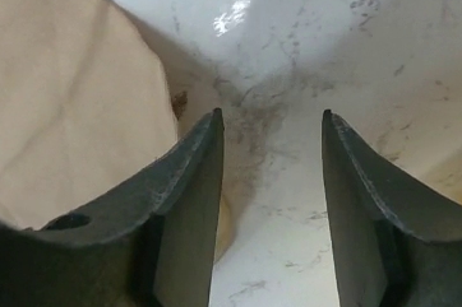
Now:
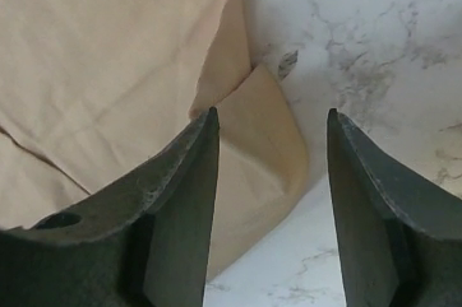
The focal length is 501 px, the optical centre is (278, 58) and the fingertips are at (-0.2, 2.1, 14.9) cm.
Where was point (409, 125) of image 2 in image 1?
[309, 153]
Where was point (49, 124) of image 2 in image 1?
out of view
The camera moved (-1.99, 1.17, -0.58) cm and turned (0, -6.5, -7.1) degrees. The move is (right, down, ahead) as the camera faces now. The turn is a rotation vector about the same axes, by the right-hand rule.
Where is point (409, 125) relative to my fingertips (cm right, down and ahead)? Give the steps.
Match in image 1: (309, 153)
Lens distortion: small
Without the rotation = (309, 153) rotated by (0, 6.5, 7.1) degrees = (354, 161)
Disparity in x = 354 - 409 = -55 px
Pixels from centre = 354 - 278 = 76 px
Depth = (focal length · move right - pixels from centre · move ahead) / disparity = (501 · (-1.99) - 76 · (-0.58)) / (-55) = (-996.99 - (-44.08)) / (-55) = -952.91 / (-55) = 17.3 cm
Right of the camera = (x - centre x) · depth / focal length = (409 - 278) · 17.3 / 501 = 4.5 cm
Down from the camera = (y - centre y) · depth / focal length = (125 - 58) · 17.3 / 501 = 2.3 cm
Offset = (right, down, depth) - fingertips = (4.5, 2.3, 17.3) - (-0.2, 2.1, 14.9) = (4.7, 0.2, 2.4) cm
Would closing now pinch that exact spot? no
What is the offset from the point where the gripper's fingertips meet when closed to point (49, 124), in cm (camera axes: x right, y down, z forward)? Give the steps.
Match in image 1: out of view, so can't triangulate
Depth by eye ≈ 23.0 cm
Right of the camera = (x - centre x) · depth / focal length = (49 - 278) · 23.0 / 501 = -10.5 cm
Down from the camera = (y - centre y) · depth / focal length = (124 - 58) · 23.0 / 501 = 3.0 cm
Offset = (right, down, depth) - fingertips = (-10.5, 3.0, 23.0) - (-0.2, 2.1, 14.9) = (-10.3, 0.9, 8.1) cm
Would closing now pinch that exact spot? no
